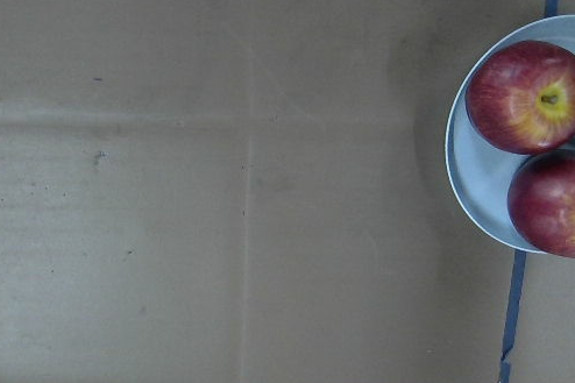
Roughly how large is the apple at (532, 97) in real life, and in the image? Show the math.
Real size ≈ 7.7 cm
Endpoints: (490, 55), (570, 136)
Apparent size = √((570 - 490)² + (136 - 55)²) = 114 px
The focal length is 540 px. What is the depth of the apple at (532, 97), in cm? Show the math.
Distance = focal length × real size / apparent size = 540 × 7.7 / 114 = 36.5 cm
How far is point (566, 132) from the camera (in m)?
0.366
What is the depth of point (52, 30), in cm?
41.5
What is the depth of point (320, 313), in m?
0.463
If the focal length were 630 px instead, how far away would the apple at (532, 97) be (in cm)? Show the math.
Distance = focal length × real size / apparent size = 630 × 7.7 / 114 = 42.6 cm
